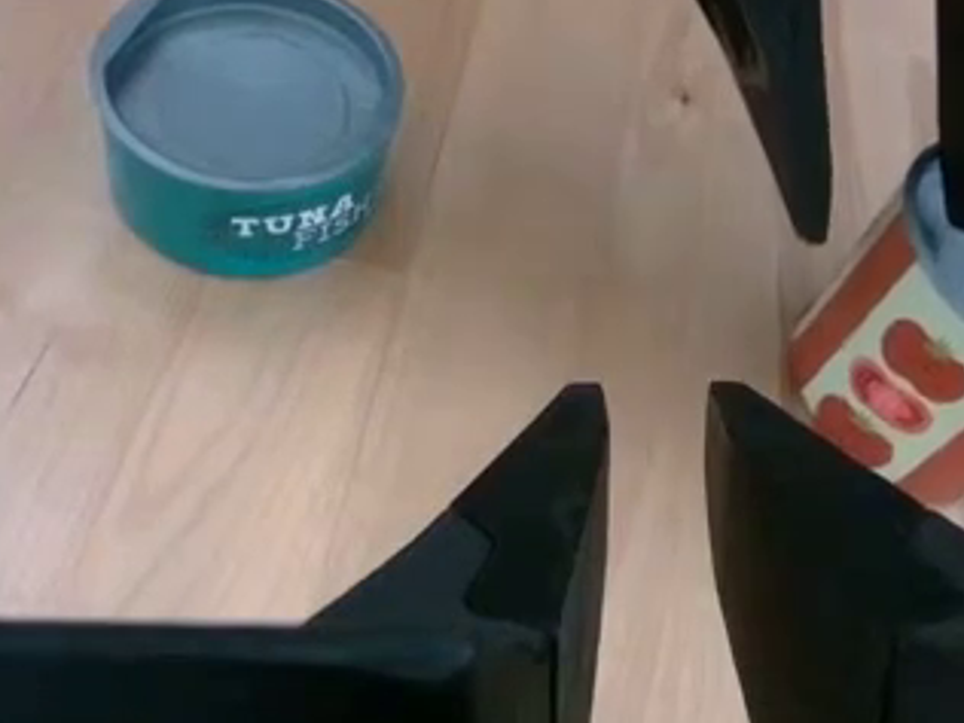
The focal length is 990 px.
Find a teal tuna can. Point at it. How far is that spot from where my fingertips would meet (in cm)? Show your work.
Where the fingertips would meet: at (649, 419), depth ≈ 11.0 cm
Teal tuna can: at (248, 86), depth ≈ 21.8 cm
Forward = object depth - fingertip depth = 21.8 - 11.0 = 10.8 cm
Right of the fingertips ≈ -7.9 cm
Down from the fingertips ≈ -5.5 cm
Straight-line distance = sqrt(forward^2 + right^2 + down^2) = sqrt(10.8^2 + (-7.9)^2 + (-5.5)^2) = 14.5 cm
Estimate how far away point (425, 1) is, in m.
0.289
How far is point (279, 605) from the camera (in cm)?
18.3
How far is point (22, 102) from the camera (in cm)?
23.2
